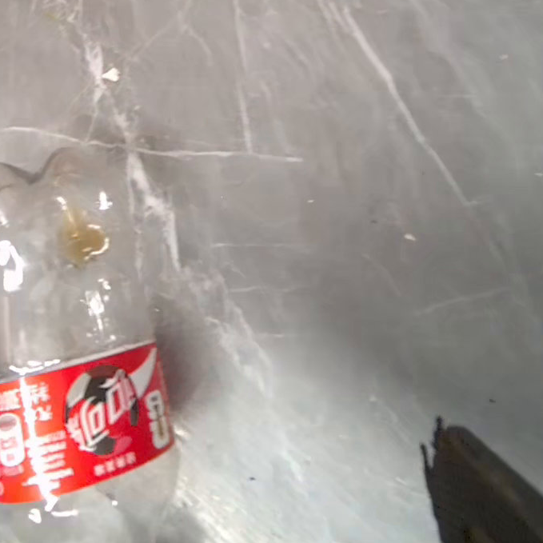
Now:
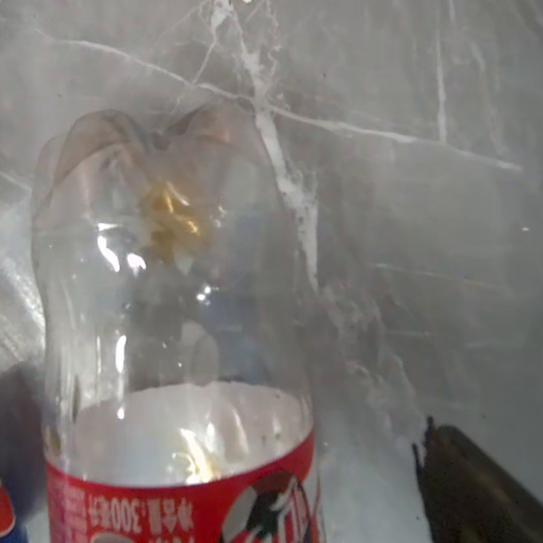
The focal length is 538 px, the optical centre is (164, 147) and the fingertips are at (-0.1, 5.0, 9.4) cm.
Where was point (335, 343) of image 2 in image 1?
[195, 306]
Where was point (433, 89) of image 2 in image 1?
[239, 117]
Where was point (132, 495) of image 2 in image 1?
[14, 386]
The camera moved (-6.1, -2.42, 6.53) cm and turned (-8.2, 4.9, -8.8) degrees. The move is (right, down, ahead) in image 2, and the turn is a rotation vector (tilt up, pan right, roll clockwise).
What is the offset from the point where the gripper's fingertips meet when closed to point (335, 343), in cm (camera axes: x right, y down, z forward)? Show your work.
Same point in image 1: (195, 306)
Lens distortion: small
Without the rotation = (195, 306) rotated by (8.2, -4.9, 8.8) degrees = (131, 225)
Shift in x = 131 - 335 = -204 px
Pixels from centre = 131 - 164 = -33 px
Depth = (focal length * move right - pixels from centre * move ahead) / shift = (538 * (-6.1) - (-33) * 6.53) / (-204) = (-3281.8 - (-215.49)) / (-204) = -3066.31 / (-204) = 15.0 cm
Right of the camera: about 4.8 cm
Down from the camera: about 5.1 cm
Offset = (right, down, depth) - fingertips = (4.8, 5.1, 15.0) - (-0.1, 5.0, 9.4) = (4.9, 0.1, 5.6) cm
Is that point where the fingertips would close? no
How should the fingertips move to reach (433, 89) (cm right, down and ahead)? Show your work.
Same point in image 1: (239, 117)
Lens distortion: small
Without the rotation = (239, 117) rotated by (8.2, -4.9, 8.8) degrees = (203, 48)
Shift in x = 203 - 433 = -230 px
Pixels from centre = 203 - 164 = 39 px
Depth = (focal length * move right - pixels from centre * move ahead) / shift = (538 * (-6.1) - 39 * 6.53) / (-230) = (-3281.8 - 254.67) / (-230) = -3536.47 / (-230) = 15.4 cm
Right of the camera: about 7.7 cm
Down from the camera: about -1.5 cm
Offset = (right, down, depth) - fingertips = (7.7, -1.5, 15.4) - (-0.1, 5.0, 9.4) = (7.8, -6.5, 6.0) cm
Is that point where the fingertips would close? no
